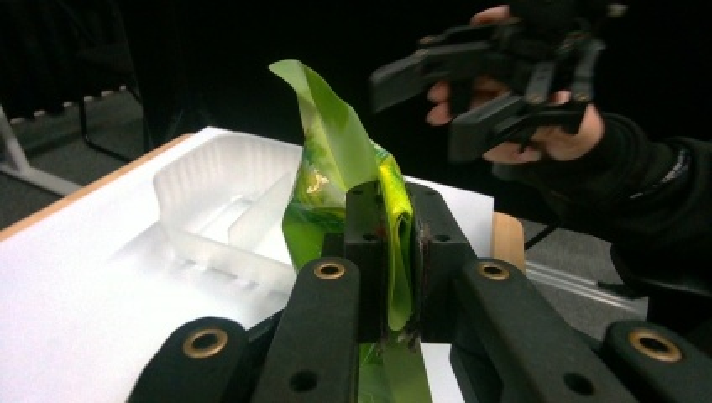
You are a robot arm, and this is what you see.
- Which is nearest the camera out of the spot at (677, 173) and the spot at (546, 99)?
= spot at (546, 99)
- For the log: distance between the spot at (677, 173) and the spot at (583, 57) in centimeters? Digits only.
= 18.0
- Is the spot at (583, 57) further back in the scene than the spot at (251, 89)?
= No.
- How much distance separates the camera from the spot at (554, 69) in centimeters? Digits only.
= 20.8
- in the picture how much farther away the spot at (22, 185) is than the spot at (393, 64)
[centimeters] Digits only.
= 120.7
